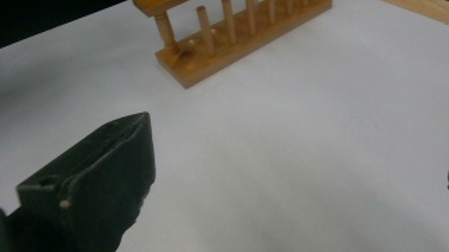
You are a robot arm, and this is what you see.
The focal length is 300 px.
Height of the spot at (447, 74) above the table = 0.0 cm
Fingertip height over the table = 13.5 cm
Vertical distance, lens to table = 22.2 cm
